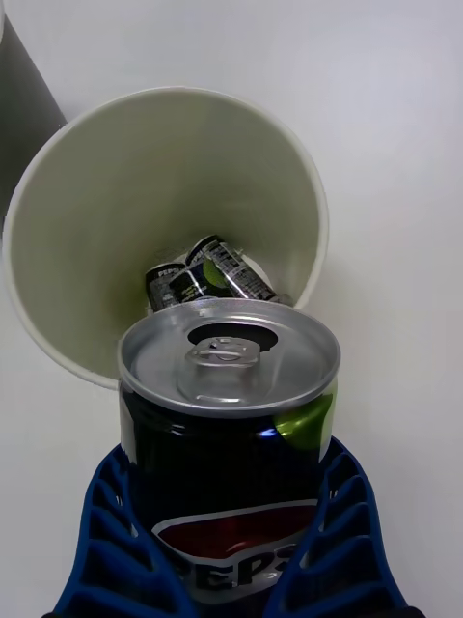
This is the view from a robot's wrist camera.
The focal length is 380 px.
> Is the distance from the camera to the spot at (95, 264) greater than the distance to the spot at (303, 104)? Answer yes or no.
No.
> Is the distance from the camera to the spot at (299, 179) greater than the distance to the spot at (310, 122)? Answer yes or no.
No.
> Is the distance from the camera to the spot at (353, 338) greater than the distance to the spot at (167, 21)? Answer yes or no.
No.
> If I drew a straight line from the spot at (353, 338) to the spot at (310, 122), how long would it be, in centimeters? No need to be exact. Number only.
29
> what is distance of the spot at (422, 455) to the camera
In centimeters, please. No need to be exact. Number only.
39
